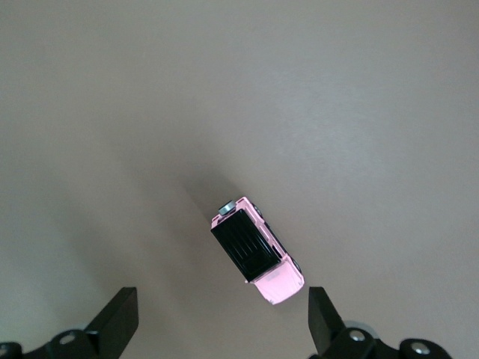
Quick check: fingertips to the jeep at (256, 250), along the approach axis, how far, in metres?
The jeep at (256, 250): 0.138 m.
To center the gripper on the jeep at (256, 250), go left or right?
Confirmed: right.
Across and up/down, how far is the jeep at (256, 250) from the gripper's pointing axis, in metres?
Go 0.025 m to the right and 0.021 m down.
